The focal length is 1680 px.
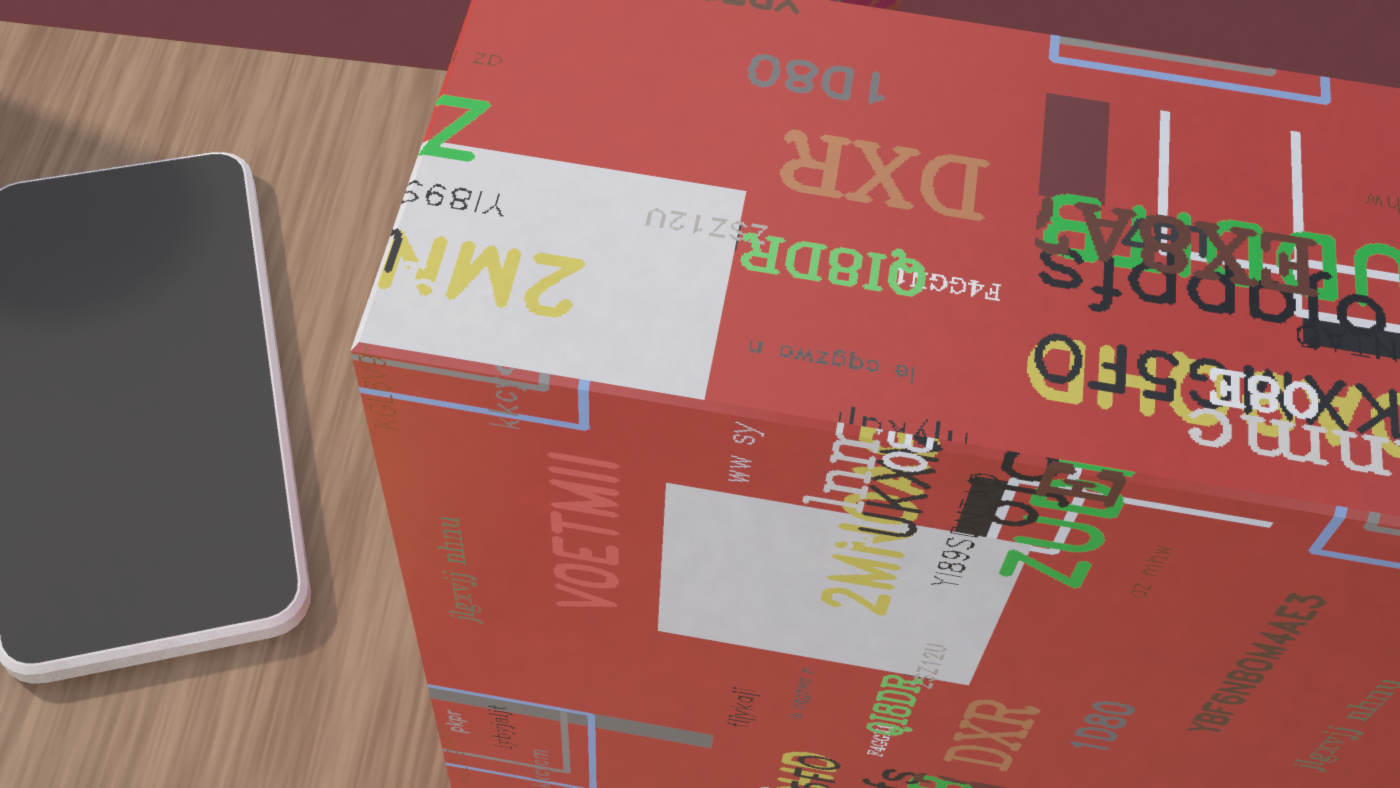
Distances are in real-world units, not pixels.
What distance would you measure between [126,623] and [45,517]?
0.036m

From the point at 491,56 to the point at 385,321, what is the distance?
4.0 centimetres

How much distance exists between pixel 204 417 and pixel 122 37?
0.143 m

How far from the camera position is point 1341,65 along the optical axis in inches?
55.74

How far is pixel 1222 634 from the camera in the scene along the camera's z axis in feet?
0.655

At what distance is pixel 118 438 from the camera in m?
0.408

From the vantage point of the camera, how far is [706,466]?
0.615 ft

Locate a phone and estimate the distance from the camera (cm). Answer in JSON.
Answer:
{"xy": [141, 422], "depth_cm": 41.1}

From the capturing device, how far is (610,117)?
0.198m

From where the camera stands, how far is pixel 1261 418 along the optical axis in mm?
179

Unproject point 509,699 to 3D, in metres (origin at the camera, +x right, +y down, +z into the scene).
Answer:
(-0.029, 0.046, 0.255)

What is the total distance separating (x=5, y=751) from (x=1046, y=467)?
0.283m

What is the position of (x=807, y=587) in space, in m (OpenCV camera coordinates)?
(0.013, 0.024, 0.208)

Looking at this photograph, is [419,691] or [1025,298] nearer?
[1025,298]

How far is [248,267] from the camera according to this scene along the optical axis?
0.438m

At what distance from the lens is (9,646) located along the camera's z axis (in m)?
0.378

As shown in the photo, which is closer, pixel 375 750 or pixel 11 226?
pixel 375 750

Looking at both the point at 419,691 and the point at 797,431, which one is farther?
the point at 419,691
